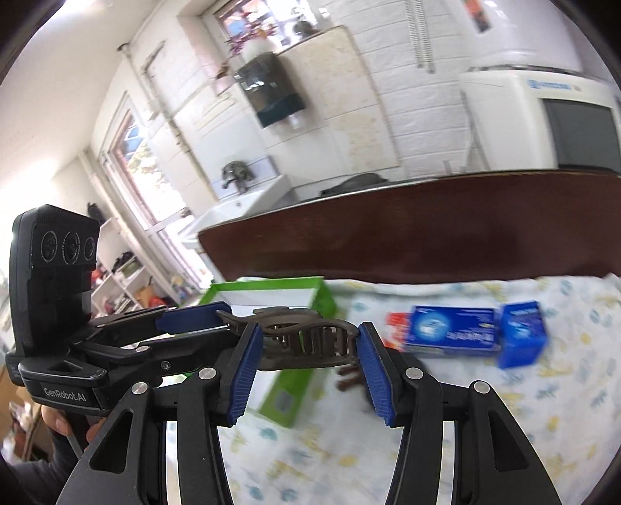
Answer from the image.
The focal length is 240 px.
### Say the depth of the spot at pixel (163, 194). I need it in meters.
Somewhere near 1.666 meters.

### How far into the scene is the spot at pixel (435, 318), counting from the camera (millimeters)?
242 millimeters from the camera.

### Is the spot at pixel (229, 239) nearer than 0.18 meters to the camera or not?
No.

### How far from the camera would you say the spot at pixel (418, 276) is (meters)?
Looks like 0.304 meters.

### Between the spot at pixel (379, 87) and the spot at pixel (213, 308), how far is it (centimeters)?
Somewhere around 73.5 centimeters.

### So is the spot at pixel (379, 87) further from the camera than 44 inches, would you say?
No.

